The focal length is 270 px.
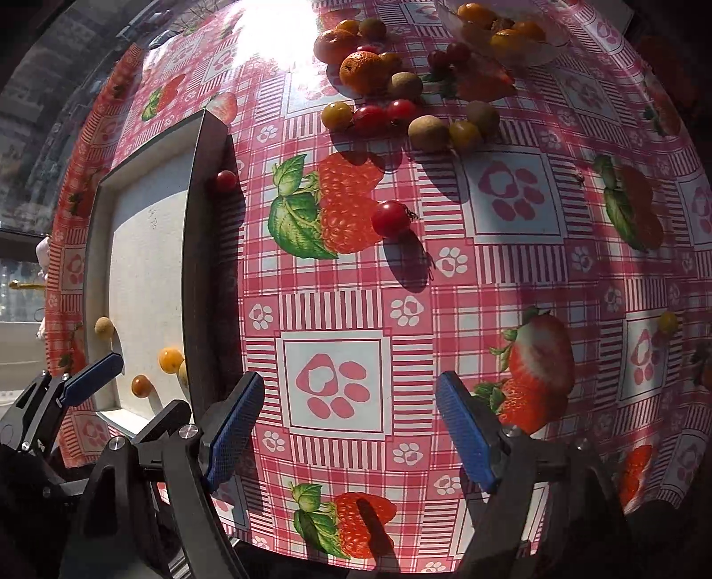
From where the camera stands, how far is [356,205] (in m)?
0.165

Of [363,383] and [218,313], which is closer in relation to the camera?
[363,383]

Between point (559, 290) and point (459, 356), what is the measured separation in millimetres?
79

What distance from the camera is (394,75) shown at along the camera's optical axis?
0.140 m

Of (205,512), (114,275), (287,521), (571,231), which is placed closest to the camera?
(205,512)

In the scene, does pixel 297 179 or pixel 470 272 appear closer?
pixel 470 272

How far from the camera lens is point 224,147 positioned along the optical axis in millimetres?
193

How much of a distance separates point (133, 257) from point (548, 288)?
1.160 feet

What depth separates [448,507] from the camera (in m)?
0.144

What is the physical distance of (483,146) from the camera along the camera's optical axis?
14.6 cm

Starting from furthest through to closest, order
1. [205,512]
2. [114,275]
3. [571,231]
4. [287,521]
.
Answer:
[114,275]
[287,521]
[571,231]
[205,512]

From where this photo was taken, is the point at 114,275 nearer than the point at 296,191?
No

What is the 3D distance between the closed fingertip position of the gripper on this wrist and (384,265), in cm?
6.9

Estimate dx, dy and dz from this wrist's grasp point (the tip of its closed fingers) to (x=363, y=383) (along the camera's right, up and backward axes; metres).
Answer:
(0.007, -0.012, -0.032)

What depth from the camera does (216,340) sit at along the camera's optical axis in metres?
0.187

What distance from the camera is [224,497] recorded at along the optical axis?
186 mm

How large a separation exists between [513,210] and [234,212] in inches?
7.68

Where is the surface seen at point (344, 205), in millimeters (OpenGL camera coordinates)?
(-3, 63, -167)

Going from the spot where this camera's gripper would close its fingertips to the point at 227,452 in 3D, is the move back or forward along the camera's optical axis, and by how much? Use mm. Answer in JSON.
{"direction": "back", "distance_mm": 58}

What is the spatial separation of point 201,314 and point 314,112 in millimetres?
175

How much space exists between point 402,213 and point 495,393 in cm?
11.9

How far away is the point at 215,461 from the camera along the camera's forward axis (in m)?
0.063

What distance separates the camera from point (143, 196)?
0.212m

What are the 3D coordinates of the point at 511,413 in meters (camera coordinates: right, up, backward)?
(0.100, -0.068, -0.139)

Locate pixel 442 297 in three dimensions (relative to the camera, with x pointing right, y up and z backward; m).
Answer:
(0.053, 0.004, -0.151)

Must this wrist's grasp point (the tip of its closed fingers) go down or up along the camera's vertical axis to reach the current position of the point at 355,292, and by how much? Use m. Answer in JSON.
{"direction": "up", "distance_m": 0.043}

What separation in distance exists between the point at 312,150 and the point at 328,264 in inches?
3.42
